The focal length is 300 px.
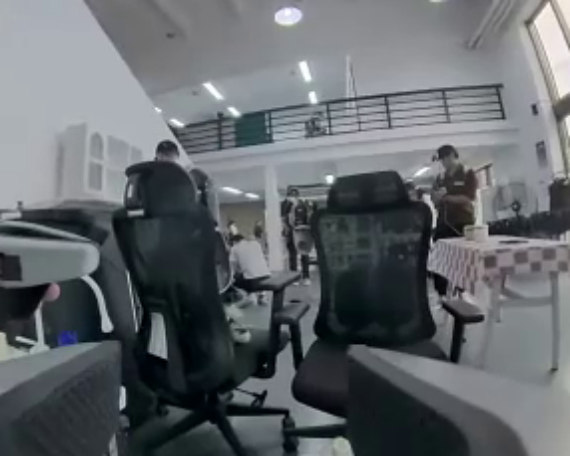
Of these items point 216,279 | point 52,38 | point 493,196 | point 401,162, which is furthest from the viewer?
point 401,162

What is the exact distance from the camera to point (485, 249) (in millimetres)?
1592

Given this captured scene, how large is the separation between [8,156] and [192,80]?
590.6 centimetres

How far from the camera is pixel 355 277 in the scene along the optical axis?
1.30 m

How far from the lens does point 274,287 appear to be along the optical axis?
43.19 inches

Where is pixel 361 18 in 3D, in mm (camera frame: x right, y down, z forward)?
(1953, -4748, 6086)

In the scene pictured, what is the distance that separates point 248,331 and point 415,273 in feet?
2.41

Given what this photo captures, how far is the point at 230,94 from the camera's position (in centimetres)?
673.5

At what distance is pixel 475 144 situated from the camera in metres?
5.69

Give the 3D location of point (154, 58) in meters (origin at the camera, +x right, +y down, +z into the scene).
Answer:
(-3.308, -4.476, 6.655)

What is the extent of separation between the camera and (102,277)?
1074 mm

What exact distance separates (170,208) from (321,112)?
6.36 metres

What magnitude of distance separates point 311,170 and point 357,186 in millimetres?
5658

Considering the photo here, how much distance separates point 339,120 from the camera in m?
6.43

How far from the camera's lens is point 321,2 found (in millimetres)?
6064

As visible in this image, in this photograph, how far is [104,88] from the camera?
108.09 inches

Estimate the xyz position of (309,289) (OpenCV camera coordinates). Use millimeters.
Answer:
(386, 934, 4601)

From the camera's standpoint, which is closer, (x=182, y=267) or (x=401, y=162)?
(x=182, y=267)

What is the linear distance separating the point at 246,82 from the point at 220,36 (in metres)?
1.37

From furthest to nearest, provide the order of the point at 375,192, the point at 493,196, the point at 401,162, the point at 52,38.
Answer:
the point at 401,162 > the point at 493,196 > the point at 52,38 > the point at 375,192

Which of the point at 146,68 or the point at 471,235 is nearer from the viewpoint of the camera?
the point at 471,235

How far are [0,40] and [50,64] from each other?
56.9 centimetres

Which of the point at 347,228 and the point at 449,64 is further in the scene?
the point at 449,64
